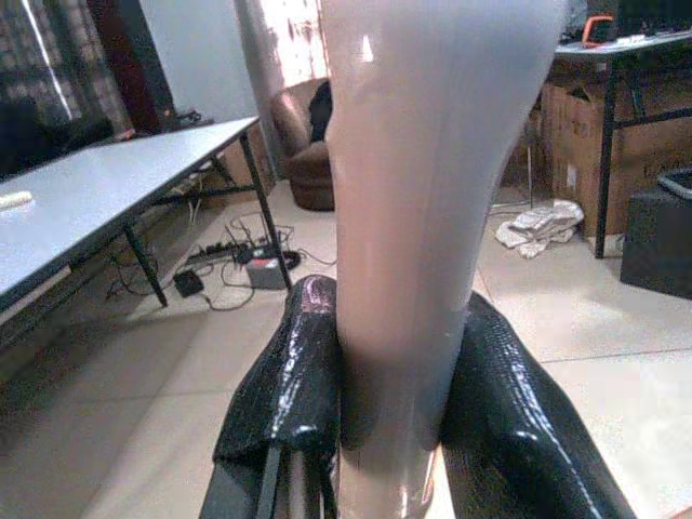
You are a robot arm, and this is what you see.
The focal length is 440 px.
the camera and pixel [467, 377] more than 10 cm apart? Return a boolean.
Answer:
False
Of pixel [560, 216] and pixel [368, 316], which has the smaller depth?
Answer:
pixel [368, 316]
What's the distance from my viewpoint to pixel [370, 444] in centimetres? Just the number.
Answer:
7.8
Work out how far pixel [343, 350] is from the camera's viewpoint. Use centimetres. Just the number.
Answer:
7.2
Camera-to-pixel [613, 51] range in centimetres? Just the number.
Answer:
115.6
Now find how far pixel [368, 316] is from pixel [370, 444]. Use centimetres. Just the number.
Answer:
2.9
